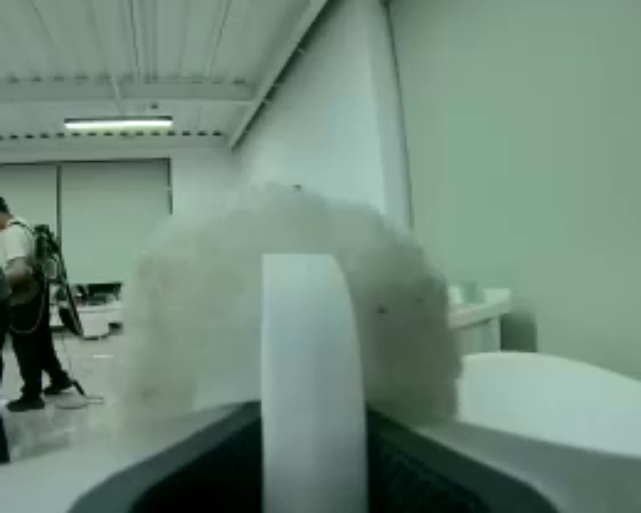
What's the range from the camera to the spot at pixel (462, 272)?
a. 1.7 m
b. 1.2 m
a
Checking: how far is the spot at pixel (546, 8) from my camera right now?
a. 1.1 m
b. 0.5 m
a
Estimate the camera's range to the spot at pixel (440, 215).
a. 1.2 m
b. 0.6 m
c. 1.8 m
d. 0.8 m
c
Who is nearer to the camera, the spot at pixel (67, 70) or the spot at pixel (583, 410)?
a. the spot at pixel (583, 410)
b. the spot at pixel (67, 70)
a
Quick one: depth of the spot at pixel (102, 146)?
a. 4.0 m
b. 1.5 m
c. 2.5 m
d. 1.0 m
a
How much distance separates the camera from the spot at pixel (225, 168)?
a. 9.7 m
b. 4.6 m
b
